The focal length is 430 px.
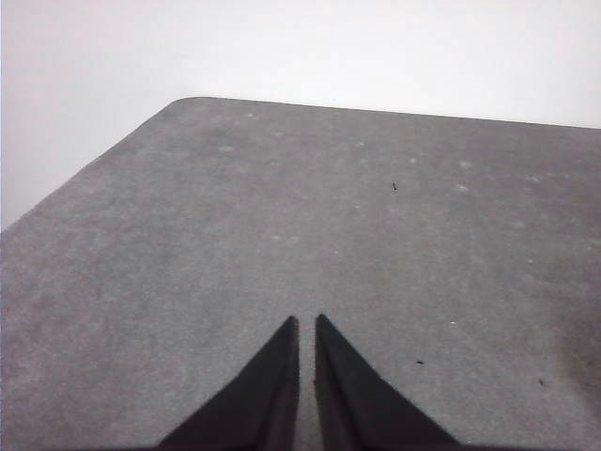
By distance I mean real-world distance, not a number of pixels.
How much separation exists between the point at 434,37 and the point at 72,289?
0.589 metres

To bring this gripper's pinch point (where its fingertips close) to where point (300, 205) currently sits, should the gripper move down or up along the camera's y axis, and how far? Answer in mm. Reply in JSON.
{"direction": "up", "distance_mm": 50}

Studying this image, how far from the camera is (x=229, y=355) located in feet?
0.863

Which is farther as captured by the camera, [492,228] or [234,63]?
[234,63]

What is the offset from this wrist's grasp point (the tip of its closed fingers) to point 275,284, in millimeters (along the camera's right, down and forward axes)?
(-25, 15, 199)

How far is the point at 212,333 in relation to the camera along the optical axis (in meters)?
0.278

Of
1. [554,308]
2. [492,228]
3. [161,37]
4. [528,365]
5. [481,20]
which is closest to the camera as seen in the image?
[528,365]

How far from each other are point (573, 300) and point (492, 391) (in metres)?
0.125

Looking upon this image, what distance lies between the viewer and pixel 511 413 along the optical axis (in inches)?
9.36

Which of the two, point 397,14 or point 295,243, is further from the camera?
point 397,14

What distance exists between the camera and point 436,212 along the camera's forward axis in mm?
428

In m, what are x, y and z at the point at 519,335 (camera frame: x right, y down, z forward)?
(0.143, 0.074, 0.289)

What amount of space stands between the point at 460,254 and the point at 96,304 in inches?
11.37

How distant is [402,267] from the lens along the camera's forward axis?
0.349m

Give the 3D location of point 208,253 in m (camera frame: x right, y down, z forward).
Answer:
(-0.081, 0.023, 0.351)

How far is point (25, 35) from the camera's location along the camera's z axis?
0.673m

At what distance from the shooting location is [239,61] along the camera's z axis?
2.233ft

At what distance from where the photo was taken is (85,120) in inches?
29.39

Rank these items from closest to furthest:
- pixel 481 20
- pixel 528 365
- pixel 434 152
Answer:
pixel 528 365 < pixel 434 152 < pixel 481 20

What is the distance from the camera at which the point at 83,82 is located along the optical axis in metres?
0.711

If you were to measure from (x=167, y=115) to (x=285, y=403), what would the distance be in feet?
2.029

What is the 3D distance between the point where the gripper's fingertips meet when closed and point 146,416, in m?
0.152

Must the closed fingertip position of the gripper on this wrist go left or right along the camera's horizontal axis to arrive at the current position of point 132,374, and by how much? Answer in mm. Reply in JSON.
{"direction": "left", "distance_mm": 102}

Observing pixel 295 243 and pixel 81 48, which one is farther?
pixel 81 48

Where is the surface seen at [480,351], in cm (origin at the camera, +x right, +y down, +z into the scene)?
(11.1, 8.1, 27.6)

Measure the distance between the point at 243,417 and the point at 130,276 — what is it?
276 mm

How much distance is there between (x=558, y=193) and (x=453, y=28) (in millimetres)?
304
